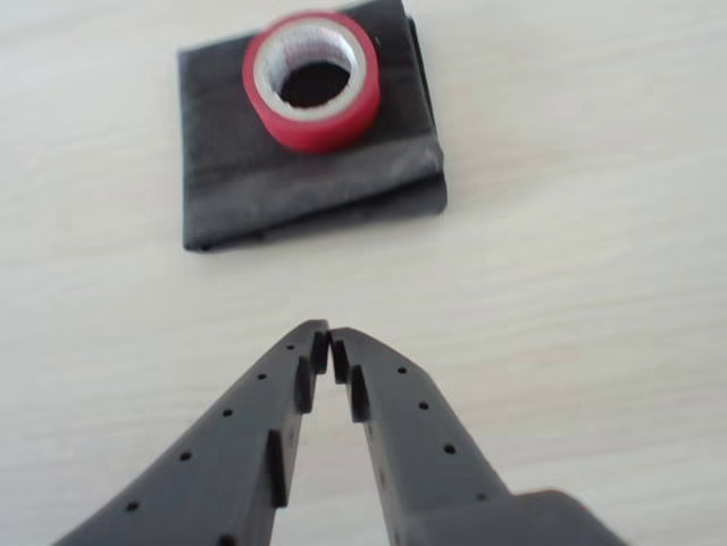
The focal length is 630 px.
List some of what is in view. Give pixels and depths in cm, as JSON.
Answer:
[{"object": "red tape", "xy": [312, 83], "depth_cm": 23.4}, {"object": "grey mat", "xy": [228, 171], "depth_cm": 23.6}]

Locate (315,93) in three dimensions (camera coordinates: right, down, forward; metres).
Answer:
(-0.037, -0.069, 0.234)

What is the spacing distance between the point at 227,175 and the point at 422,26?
104 millimetres

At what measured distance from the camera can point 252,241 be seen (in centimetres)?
23.6

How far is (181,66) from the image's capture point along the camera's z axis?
24.7cm

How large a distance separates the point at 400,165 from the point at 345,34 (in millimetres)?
54

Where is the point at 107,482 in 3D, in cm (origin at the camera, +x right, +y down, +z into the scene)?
(-12.7, 9.0, 21.8)

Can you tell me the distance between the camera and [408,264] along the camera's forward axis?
0.234m

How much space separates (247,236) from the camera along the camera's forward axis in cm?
23.4

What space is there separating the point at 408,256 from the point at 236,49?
11.7cm

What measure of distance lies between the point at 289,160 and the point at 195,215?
0.140ft

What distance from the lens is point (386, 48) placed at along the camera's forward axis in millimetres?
241

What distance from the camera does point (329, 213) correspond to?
236 mm

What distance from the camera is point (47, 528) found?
0.702 feet

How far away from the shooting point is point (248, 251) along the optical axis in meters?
0.236
